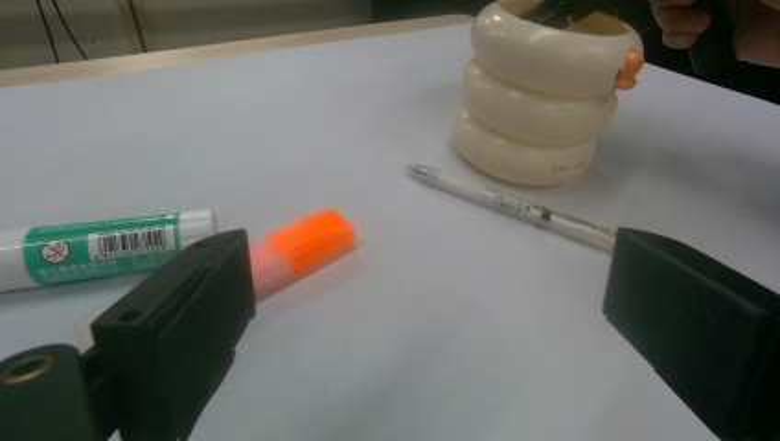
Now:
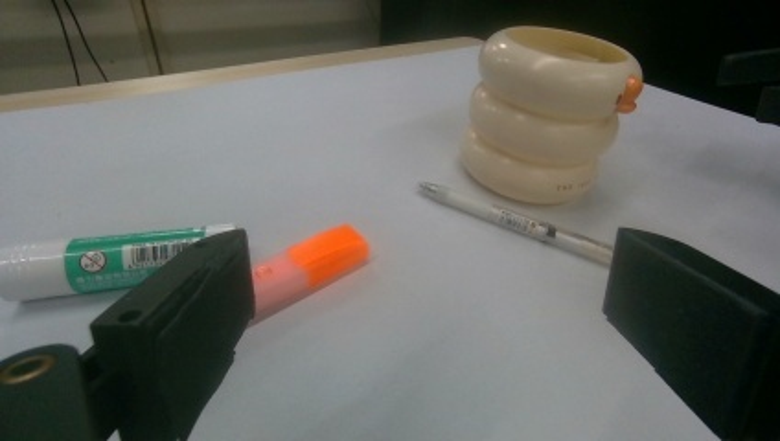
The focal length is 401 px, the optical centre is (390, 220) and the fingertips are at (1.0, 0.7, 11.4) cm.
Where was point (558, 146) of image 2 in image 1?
[554, 124]
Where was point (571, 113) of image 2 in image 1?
[568, 89]
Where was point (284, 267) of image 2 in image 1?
[264, 254]
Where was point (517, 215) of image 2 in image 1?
[512, 199]
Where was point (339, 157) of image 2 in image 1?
[325, 138]
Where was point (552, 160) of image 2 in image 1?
[548, 140]
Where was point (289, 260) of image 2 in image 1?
[270, 247]
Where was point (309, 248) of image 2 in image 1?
[292, 235]
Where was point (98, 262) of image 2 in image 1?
[61, 252]
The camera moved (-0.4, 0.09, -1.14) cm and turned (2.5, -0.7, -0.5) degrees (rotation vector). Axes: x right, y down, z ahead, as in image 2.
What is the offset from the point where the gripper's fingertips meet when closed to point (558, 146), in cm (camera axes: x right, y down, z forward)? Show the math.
In image 1: (554, 124)
Lens distortion: small
Corrected for the turn = (554, 124) rotated by (-2.5, 0.7, 0.5) degrees = (559, 143)
Shift in y = 143 - 146 = -3 px, too small to triangulate
Depth by eye ≈ 24.8 cm
Right of the camera ≈ 10.5 cm
Down from the camera ≈ -4.7 cm
From the fingertips = (right, down, depth) - fingertips = (10.5, -4.7, 24.8) - (1.0, 0.7, 11.4) = (9.5, -5.4, 13.4) cm
Would the fingertips close on that exact spot? no
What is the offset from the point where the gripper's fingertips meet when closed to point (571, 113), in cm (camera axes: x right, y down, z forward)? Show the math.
In image 1: (568, 89)
Lens distortion: small
Corrected for the turn = (568, 89) rotated by (-2.5, 0.7, 0.5) degrees = (573, 109)
Shift in y = 109 - 113 = -4 px, too small to triangulate
Depth by eye ≈ 23.5 cm
Right of the camera ≈ 10.7 cm
Down from the camera ≈ -6.4 cm
From the fingertips = (right, down, depth) - fingertips = (10.7, -6.4, 23.5) - (1.0, 0.7, 11.4) = (9.7, -7.1, 12.1) cm
Would the fingertips close on that exact spot? no
